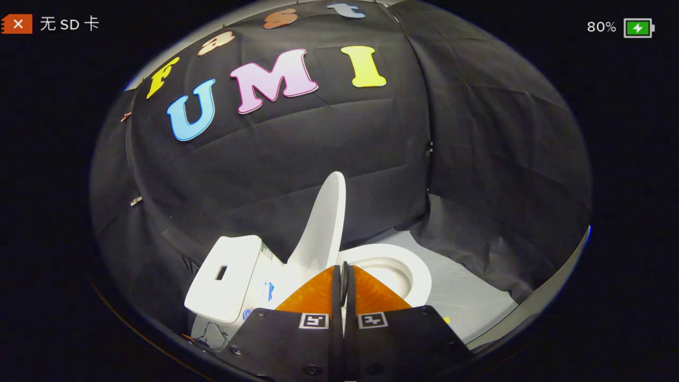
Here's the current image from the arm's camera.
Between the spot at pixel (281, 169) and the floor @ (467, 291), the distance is 137.9 centimetres.
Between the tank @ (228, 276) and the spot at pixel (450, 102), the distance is 115.2 centimetres.
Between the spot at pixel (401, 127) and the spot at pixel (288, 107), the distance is 56.1 centimetres.
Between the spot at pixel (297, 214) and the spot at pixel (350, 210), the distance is 30.4 centimetres.
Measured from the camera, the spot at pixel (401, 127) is 77.8 centimetres away.
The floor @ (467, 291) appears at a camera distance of 67.5 centimetres.
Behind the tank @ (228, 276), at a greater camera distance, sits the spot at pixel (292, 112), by 30.6 centimetres.
